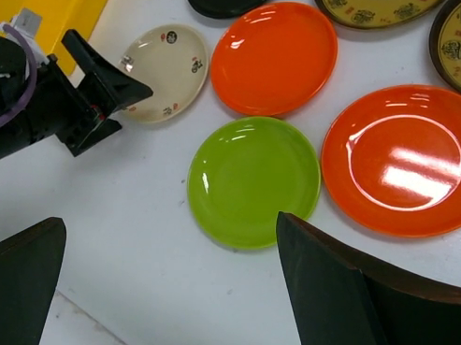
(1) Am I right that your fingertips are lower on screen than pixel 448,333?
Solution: No.
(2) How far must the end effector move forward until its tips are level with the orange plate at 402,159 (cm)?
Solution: 15.7 cm.
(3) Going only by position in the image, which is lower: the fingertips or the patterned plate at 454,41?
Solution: The fingertips.
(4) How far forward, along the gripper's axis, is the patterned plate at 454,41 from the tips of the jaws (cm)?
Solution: 25.1 cm.
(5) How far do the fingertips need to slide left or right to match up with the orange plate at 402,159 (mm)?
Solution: 218 mm right.
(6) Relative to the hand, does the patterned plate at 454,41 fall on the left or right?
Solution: Right.
